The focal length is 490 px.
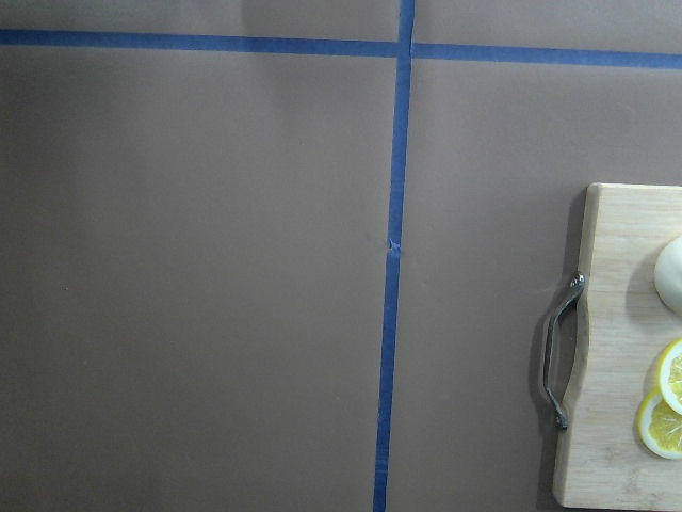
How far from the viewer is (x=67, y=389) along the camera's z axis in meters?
0.37

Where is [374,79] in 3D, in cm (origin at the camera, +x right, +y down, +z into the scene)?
(2.3, -12.1, 33.5)

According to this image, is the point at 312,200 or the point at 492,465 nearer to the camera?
the point at 312,200

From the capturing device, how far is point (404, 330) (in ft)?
1.18

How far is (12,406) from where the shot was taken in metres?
0.37

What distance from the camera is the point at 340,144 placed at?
34.1 cm

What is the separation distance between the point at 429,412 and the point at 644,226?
0.20m

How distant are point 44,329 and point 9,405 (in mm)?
67

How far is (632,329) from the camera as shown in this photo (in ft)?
1.12

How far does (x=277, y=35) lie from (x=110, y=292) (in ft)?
0.70

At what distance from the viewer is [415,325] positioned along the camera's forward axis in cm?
36.0

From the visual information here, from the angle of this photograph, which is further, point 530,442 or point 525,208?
point 530,442

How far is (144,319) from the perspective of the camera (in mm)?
359

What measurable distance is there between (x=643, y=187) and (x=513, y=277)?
0.10 meters

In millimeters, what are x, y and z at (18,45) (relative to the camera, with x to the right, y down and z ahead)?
(-218, -144, 332)

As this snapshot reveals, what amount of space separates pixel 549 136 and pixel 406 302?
0.15 meters

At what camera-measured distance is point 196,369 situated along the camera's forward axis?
364 mm

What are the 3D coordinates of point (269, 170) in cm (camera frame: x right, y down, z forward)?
(-5.0, -6.1, 34.4)

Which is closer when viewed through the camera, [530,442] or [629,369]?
[629,369]

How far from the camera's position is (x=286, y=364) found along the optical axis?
0.36 meters

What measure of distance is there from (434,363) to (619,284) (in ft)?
0.45
